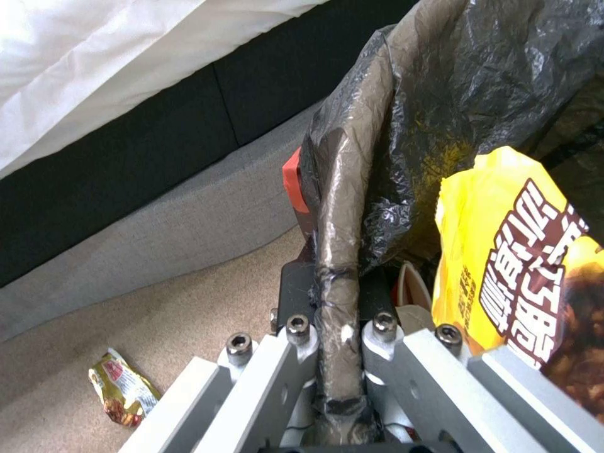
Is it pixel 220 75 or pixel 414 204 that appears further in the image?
pixel 220 75

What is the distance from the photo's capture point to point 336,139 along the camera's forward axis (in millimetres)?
114

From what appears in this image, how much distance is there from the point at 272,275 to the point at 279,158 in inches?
6.19

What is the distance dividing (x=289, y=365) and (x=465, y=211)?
0.082 meters

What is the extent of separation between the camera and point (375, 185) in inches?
5.03

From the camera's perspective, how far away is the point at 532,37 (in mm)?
127

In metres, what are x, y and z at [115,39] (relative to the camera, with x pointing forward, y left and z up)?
(0.287, 0.176, 0.135)

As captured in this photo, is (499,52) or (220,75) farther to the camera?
(220,75)

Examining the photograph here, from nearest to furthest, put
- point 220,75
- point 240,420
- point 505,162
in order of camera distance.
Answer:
point 240,420 < point 505,162 < point 220,75

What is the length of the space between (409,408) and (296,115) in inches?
17.63

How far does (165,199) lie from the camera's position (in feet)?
1.543

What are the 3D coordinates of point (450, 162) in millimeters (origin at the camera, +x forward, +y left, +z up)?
(132, -65, 22)

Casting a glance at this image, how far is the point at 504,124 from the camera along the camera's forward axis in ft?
0.432

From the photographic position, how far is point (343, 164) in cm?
10.9

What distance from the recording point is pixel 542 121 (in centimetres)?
12.9

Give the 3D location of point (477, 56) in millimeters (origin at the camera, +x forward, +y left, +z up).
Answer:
(129, -75, 55)

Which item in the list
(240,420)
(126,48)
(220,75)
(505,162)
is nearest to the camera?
(240,420)

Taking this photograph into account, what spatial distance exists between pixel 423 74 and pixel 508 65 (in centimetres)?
3.8

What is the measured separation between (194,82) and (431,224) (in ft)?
1.214

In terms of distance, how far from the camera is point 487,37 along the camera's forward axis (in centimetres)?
12.8

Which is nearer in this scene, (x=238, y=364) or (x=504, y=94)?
(x=238, y=364)

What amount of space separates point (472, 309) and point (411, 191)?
0.136 feet

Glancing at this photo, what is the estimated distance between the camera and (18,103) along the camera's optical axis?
0.946 ft
